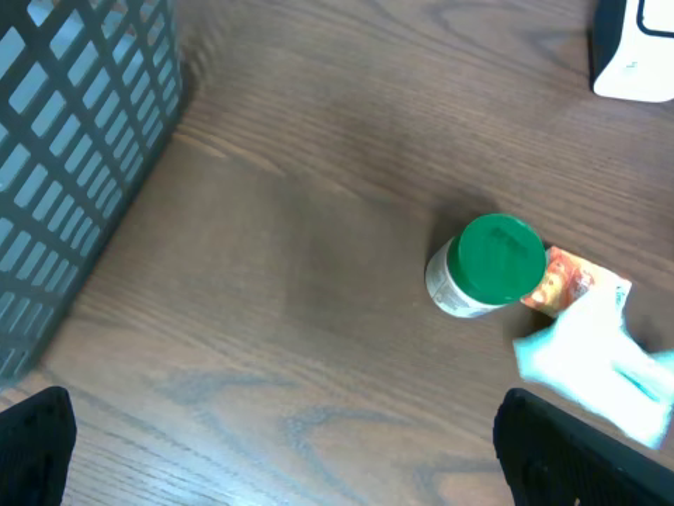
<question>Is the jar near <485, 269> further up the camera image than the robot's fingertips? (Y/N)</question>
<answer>Y</answer>
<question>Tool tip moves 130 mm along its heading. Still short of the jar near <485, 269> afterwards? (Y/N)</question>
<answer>Y</answer>
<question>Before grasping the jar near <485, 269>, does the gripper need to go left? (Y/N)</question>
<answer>N</answer>
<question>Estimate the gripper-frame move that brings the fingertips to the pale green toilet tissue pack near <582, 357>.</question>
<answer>right by 240 mm, down by 162 mm, forward by 218 mm</answer>
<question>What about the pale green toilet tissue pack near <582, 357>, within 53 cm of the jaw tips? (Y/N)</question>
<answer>Y</answer>
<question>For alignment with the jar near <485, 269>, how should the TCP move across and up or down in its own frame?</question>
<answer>right by 148 mm, down by 84 mm</answer>
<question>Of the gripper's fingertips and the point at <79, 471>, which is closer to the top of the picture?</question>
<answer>the gripper's fingertips</answer>
